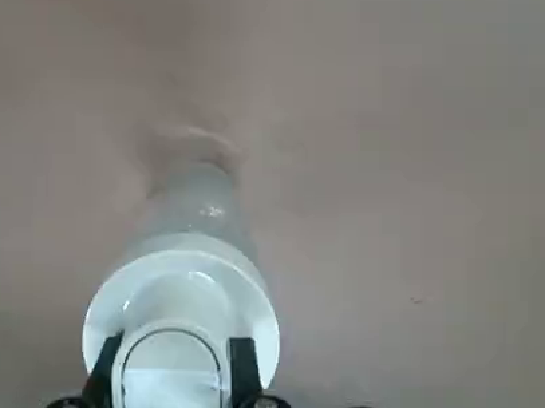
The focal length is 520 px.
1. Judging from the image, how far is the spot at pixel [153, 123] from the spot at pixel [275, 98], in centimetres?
~8.7 centimetres
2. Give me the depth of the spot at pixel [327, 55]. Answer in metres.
~0.361 metres
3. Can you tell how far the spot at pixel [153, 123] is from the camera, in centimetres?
~35.4 centimetres
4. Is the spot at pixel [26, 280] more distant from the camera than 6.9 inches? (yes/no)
yes
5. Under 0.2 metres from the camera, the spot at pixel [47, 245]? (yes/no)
no
